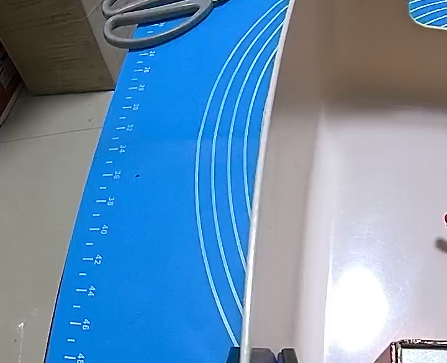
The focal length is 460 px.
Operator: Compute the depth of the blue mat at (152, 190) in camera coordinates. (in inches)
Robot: 11.0 in
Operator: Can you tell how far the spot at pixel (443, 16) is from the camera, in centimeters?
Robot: 34.4 cm
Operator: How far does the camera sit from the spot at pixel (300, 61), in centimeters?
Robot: 20.5 cm
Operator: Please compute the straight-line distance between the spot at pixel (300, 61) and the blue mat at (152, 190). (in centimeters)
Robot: 12.3 cm
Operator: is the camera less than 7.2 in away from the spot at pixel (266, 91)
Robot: no
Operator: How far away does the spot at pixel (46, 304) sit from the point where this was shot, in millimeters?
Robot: 739 mm
